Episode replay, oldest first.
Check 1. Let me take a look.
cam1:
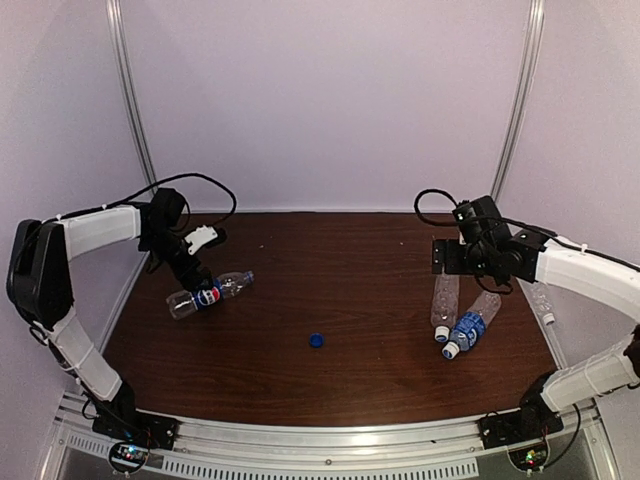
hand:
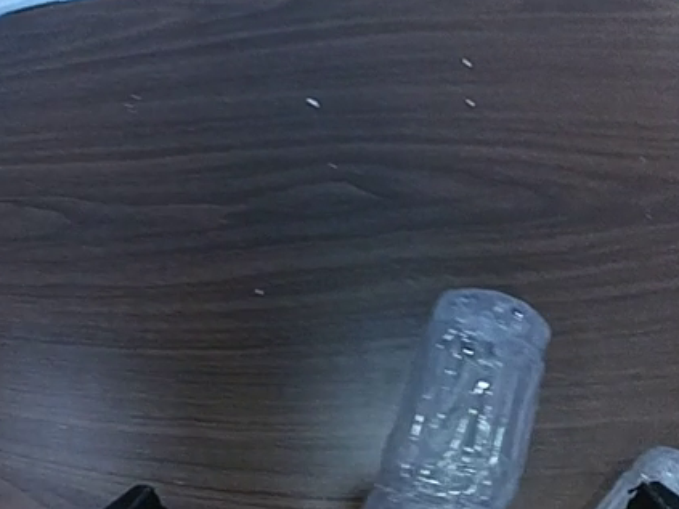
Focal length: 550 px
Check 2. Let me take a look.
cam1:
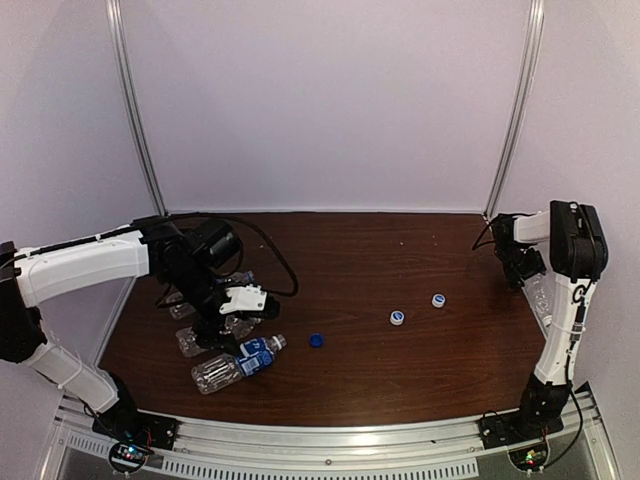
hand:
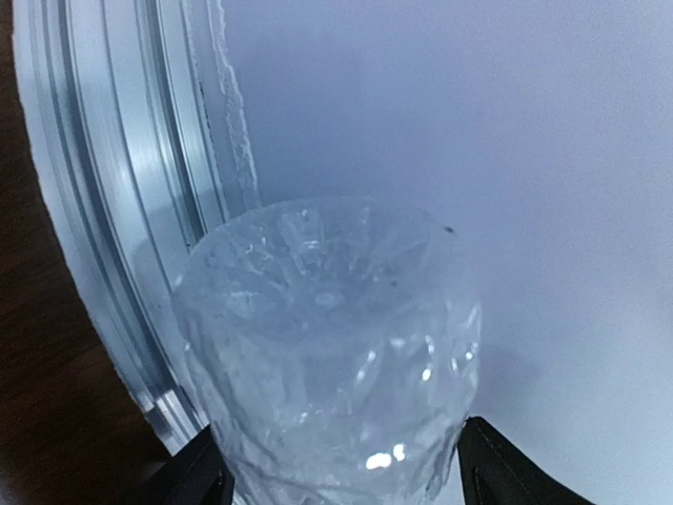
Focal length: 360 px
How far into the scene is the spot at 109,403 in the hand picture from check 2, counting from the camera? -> Approx. 6.1 cm.
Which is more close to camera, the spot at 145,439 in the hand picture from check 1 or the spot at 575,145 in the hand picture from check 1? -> The spot at 145,439 in the hand picture from check 1.
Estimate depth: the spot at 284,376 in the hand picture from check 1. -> Approx. 28.6 cm.
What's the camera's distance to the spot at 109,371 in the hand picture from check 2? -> Approx. 6.1 cm.
